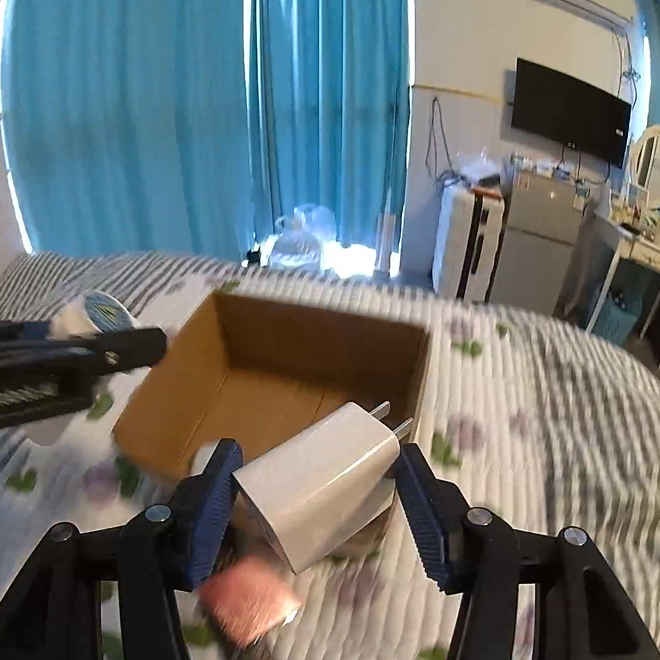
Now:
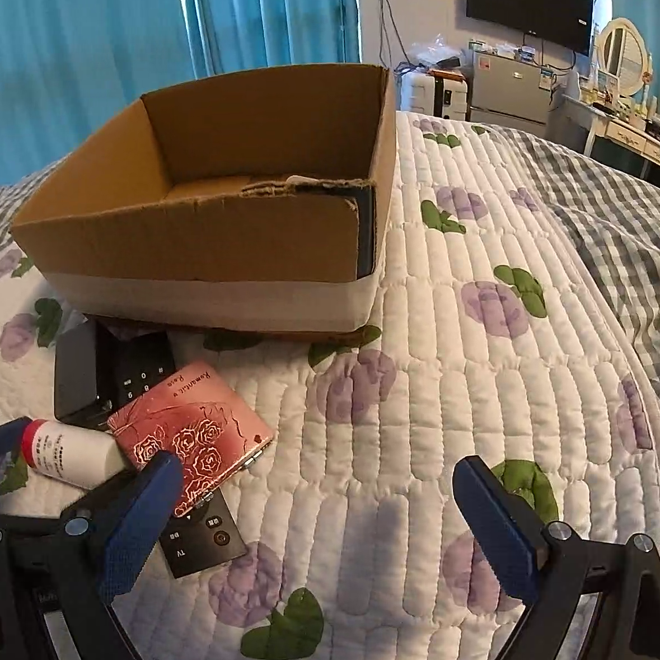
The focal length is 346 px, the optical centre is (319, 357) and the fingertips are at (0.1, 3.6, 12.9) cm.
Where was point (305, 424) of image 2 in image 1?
[323, 603]
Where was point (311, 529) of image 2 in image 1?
out of view
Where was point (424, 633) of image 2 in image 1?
out of view
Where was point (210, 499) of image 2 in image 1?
[259, 640]
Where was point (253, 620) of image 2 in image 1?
out of view
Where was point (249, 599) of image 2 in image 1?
out of view
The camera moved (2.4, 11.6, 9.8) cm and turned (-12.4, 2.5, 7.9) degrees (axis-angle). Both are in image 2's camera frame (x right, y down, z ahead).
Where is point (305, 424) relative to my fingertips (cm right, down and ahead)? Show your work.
In image 1: (323, 603)
Lens distortion: too large to triangulate
Depth: about 18.3 cm
Right of the camera = (x - centre x) * depth / focal length = (305 - 319) * 18.3 / 346 = -0.7 cm
Down from the camera = (y - centre y) * depth / focal length = (424 - 357) * 18.3 / 346 = 3.5 cm
Offset = (right, down, depth) - fingertips = (-0.7, 3.5, 18.3) - (0.1, 3.6, 12.9) = (-0.8, -0.1, 5.4) cm
Between the fingers? no
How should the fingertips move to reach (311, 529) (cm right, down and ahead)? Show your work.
In image 1: out of view, so can't triangulate
Depth: about 14.9 cm
Right of the camera: about -0.4 cm
Down from the camera: about 8.1 cm
Offset = (right, down, depth) - fingertips = (-0.4, 8.1, 14.9) - (0.1, 3.6, 12.9) = (-0.5, 4.5, 2.0) cm
Between the fingers? no
